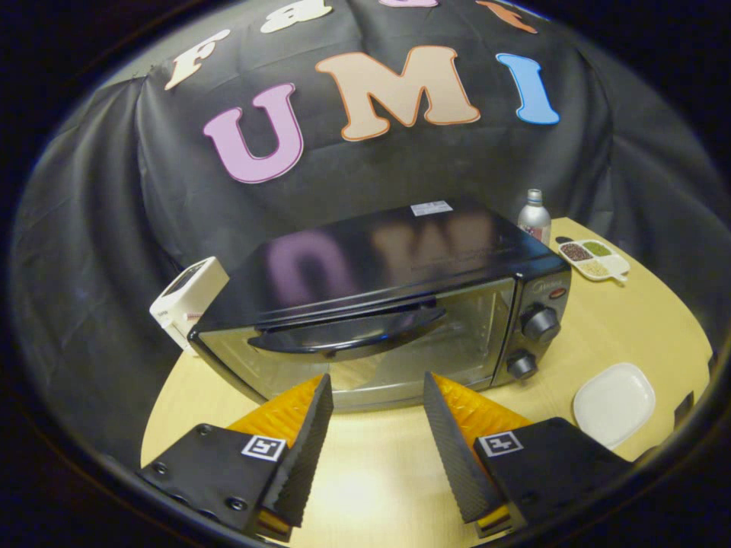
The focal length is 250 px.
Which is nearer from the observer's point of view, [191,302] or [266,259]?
[266,259]

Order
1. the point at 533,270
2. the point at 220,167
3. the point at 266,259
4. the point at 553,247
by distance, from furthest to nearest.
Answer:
the point at 220,167 > the point at 553,247 > the point at 266,259 > the point at 533,270

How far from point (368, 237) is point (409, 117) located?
457 millimetres

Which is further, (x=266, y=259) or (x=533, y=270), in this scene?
(x=266, y=259)

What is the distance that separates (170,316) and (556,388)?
2.065 ft

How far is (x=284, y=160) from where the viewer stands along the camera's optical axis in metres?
0.561

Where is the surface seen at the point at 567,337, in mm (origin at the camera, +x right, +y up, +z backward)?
(297, -105, -267)

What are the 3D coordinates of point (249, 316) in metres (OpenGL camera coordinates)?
(-0.093, -0.038, -0.182)

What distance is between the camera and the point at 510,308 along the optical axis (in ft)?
0.523

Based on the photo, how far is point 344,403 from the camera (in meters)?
0.245

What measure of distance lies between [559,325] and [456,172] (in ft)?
1.777

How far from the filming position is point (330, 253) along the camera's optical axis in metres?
0.251

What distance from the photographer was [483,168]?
0.547 meters

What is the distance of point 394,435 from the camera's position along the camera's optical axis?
23.0cm

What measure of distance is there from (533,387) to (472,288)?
22.0cm

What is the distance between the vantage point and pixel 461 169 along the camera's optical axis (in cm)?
55.6

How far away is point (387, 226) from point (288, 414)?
0.243m

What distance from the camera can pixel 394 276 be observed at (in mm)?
180

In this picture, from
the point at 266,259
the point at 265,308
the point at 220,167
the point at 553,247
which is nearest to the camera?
the point at 265,308

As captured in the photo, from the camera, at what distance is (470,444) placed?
0.063m

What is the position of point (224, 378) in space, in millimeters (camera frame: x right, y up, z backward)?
(-153, -125, -213)

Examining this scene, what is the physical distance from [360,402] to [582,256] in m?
0.534

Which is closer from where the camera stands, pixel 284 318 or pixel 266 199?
pixel 284 318
